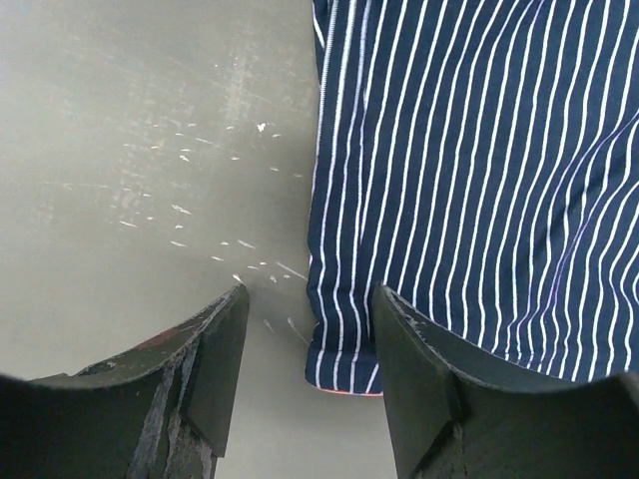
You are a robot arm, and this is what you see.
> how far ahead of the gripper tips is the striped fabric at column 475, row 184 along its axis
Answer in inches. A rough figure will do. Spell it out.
One inch
